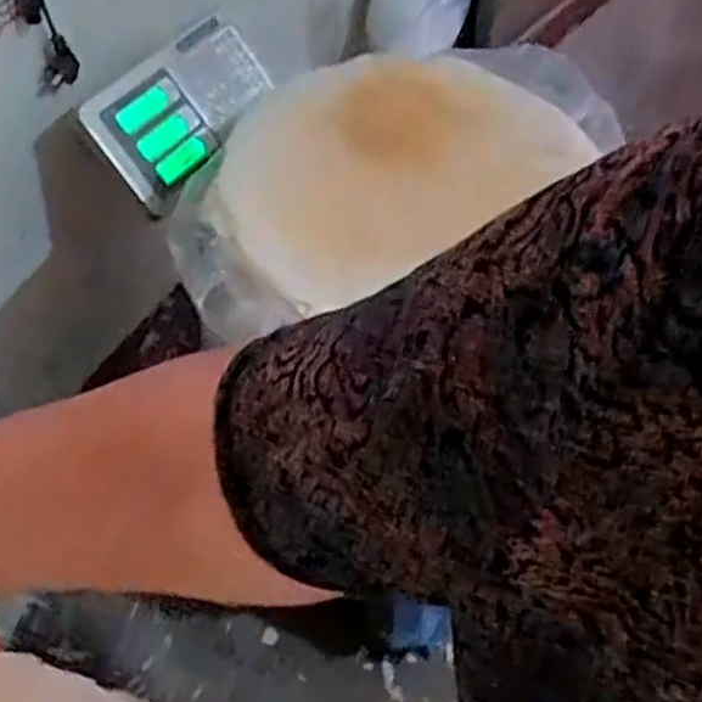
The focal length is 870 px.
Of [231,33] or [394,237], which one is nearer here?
[394,237]

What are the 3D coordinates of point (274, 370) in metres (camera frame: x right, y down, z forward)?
(-0.025, 0.006, 0.286)

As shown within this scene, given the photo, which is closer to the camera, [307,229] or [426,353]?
[426,353]

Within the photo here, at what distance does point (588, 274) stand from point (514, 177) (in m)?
0.670

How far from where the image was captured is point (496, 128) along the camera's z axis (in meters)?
0.875

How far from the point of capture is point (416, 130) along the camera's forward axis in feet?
2.729

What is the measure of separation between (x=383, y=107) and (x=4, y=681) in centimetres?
56.9

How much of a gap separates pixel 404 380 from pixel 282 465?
2.11 inches

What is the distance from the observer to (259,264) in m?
0.769

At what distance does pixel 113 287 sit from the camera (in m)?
1.036

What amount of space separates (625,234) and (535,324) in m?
0.030

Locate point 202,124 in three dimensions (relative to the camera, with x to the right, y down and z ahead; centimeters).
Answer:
(-16.1, -24.6, 92.4)

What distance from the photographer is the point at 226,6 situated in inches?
39.80

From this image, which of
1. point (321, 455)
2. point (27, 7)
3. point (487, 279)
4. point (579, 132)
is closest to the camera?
point (487, 279)

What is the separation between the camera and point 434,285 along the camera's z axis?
0.808 feet

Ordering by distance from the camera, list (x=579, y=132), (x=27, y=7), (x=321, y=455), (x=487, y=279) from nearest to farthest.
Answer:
(x=487, y=279) → (x=321, y=455) → (x=27, y=7) → (x=579, y=132)

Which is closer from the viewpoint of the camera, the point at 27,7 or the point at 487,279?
the point at 487,279

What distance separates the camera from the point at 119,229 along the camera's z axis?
100.3 centimetres

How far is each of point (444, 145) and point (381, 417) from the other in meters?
0.638

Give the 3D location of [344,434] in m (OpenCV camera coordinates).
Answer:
(-0.002, 0.024, 0.255)

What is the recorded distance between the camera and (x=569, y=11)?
65.78 inches

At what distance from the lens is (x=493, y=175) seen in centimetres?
84.5

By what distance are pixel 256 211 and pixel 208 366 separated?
0.434 meters
